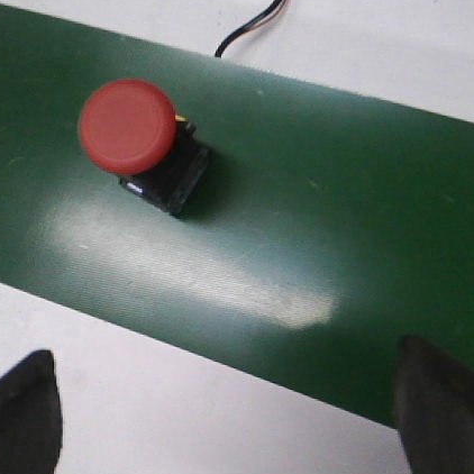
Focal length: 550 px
Input: Please find the distance between the red button near 136,137 and the gripper's fingertips.
Output: 9.5 centimeters
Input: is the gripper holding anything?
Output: no, it's empty
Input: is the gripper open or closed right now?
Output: it's open, with the two dark fingers spread wide apart.
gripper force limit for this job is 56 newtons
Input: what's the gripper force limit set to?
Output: 56 newtons
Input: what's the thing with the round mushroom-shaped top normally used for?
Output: it's a push button, usually pressed to stop a machine in an emergency.
